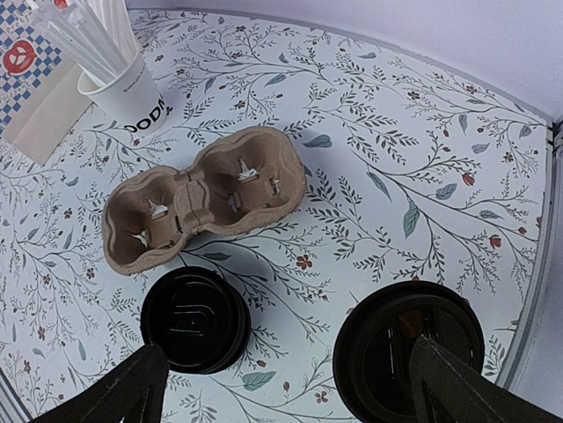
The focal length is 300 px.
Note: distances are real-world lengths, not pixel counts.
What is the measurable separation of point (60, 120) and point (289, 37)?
39.4cm

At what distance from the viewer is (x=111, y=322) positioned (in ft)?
0.91

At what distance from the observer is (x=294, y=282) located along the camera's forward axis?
0.892 feet

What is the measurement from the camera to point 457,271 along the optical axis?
0.825 ft

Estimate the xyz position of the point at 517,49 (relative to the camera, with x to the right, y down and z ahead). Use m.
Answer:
(0.313, -0.212, 0.274)

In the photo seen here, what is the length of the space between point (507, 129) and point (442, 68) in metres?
0.12

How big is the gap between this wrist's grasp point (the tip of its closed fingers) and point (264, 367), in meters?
0.18

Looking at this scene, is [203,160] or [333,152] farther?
[333,152]

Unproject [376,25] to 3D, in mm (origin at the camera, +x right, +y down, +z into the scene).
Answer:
(140, -277, 379)

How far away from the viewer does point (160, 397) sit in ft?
0.30

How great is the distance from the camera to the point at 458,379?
65 millimetres

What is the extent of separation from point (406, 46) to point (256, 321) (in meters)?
0.42

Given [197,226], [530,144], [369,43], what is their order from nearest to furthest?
[197,226] < [530,144] < [369,43]

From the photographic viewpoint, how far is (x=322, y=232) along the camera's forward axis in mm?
286

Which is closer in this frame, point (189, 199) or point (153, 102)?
point (189, 199)

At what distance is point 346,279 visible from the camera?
266 millimetres

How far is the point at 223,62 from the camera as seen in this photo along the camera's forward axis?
403 millimetres

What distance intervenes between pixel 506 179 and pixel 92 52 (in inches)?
17.84

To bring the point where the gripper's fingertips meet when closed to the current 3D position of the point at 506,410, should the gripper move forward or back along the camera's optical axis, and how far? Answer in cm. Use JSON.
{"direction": "back", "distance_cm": 4.7}

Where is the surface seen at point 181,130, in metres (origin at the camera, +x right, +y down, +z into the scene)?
(-0.129, -0.101, 0.361)

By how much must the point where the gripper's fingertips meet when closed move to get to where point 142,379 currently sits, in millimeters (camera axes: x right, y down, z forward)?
(-48, 4, -13)

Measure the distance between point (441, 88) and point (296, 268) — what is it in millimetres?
296

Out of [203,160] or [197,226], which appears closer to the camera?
[197,226]

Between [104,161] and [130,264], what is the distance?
0.634 feet

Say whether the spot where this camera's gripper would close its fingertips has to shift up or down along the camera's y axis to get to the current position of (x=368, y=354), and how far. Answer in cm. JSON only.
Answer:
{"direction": "down", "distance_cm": 2.3}

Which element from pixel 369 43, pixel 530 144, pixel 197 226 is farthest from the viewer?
pixel 369 43

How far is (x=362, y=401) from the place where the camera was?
0.438 ft
